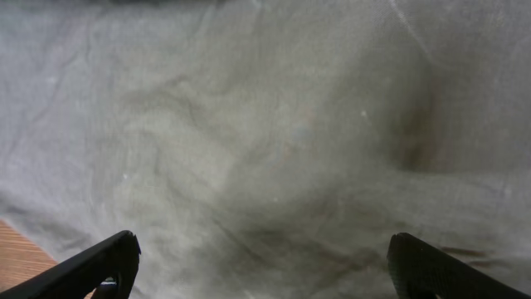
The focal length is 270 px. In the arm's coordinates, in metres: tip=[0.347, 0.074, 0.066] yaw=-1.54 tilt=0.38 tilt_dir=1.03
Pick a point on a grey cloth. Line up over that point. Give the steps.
Grey cloth: pixel (266, 131)
Where the gripper would land: (303, 179)
Error right in the image ≈ -0.024 m
Error up in the image ≈ 0.028 m
Image right, in the arm's axes = (cos(yaw), sin(yaw)) = (cos(-1.54), sin(-1.54)) = (0.031, -1.000)
Image up, in the arm's axes = (-sin(yaw), cos(yaw)) = (1.000, 0.031)
Move = error right * image right + error up * image up = -0.024 * (0.031, -1.000) + 0.028 * (1.000, 0.031) = (0.027, 0.025) m
New position = tip + move = (0.347, 0.074) + (0.027, 0.025) = (0.374, 0.099) m
Distance to move = sqrt(0.027^2 + 0.025^2) = 0.037 m
Lined up already (within 0.02 m)? 0.037 >= 0.02, so no
